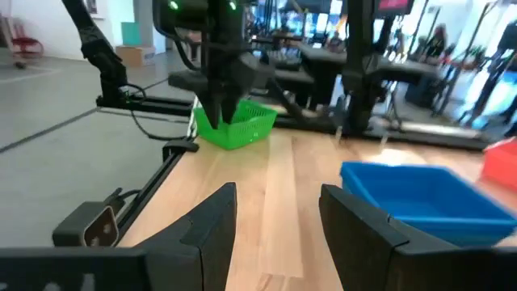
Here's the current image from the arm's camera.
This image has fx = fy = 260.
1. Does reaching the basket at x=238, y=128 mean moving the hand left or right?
left
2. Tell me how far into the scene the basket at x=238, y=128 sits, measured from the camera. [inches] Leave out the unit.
18.7
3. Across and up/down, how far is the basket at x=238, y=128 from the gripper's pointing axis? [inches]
1.7 left, then 3.1 down
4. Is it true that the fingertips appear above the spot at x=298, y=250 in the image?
yes
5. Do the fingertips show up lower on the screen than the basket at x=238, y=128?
yes
